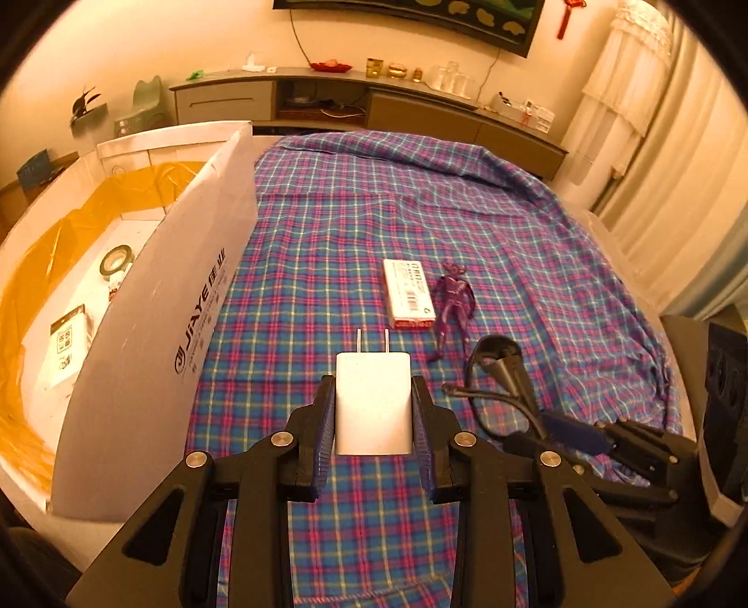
**Question:** I'm trying to figure out if the small white carton located at [409, 293] or the low cabinet located at [374, 103] is closer to the camera. Which?
**Answer:** the small white carton

**Question:** What width must the gripper clear to close on the small white carton located at [409, 293]?
**Answer:** 1.7 inches

**Question:** Compare the depth of the plaid cloth located at [538, 243] and the white plug charger located at [373, 412]. Which is farther?
**Answer:** the plaid cloth

**Question:** What's the distance from my viewpoint to the white cardboard box located at [154, 328]?
**Answer:** 4.9 inches

